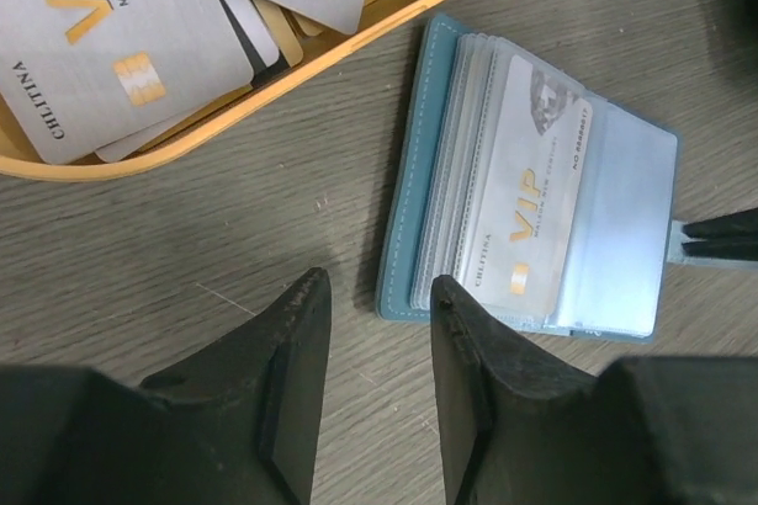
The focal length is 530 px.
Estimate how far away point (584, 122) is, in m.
0.210
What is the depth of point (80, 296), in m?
0.135
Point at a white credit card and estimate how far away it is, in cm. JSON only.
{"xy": [94, 24], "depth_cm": 12.0}
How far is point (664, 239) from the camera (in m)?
0.247
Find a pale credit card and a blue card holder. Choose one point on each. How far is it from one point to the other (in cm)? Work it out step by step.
Pale credit card: pixel (526, 206), depth ≈ 19.2 cm
Blue card holder: pixel (624, 203), depth ≈ 23.0 cm
Difference across the image ≈ 5.2 cm
Depth difference = 23.0 − 19.2 = 3.8 cm
Distance = √(difference across the image² + depth difference²) = √(5.2² + 3.8²) = 6.4 cm
